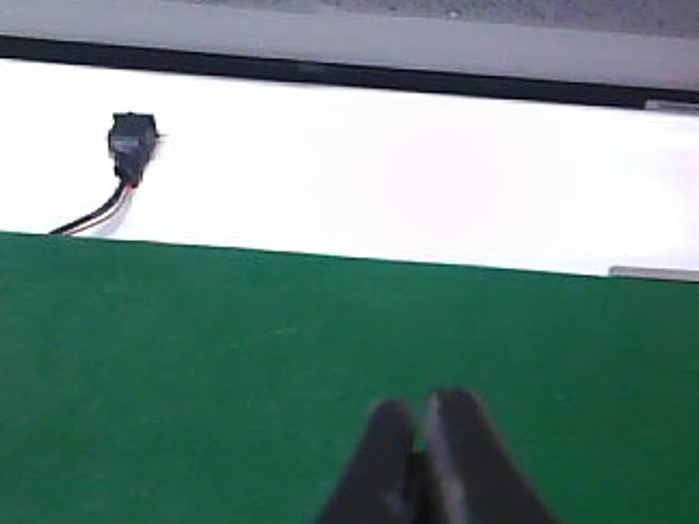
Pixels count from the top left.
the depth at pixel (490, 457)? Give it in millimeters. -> about 100 millimeters
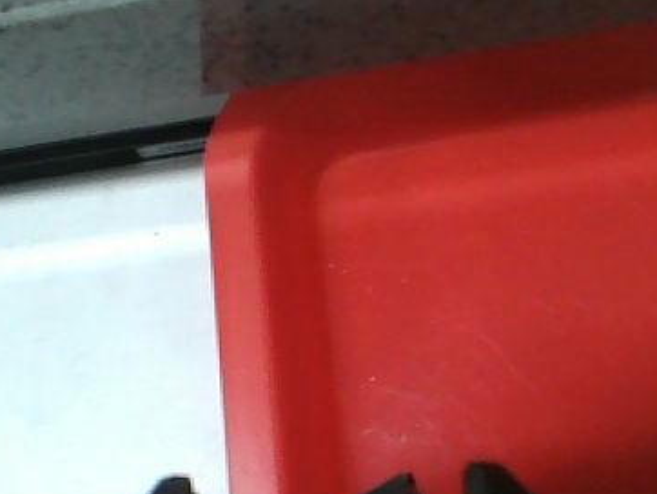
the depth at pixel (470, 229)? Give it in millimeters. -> about 244 millimeters
